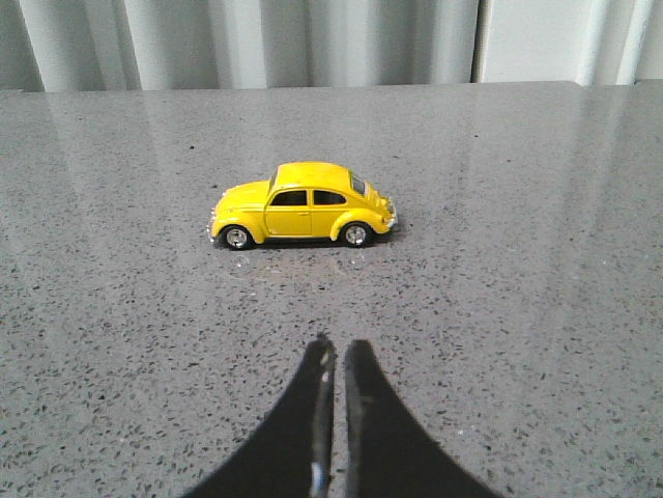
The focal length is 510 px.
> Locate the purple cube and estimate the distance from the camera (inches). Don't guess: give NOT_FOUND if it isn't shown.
NOT_FOUND
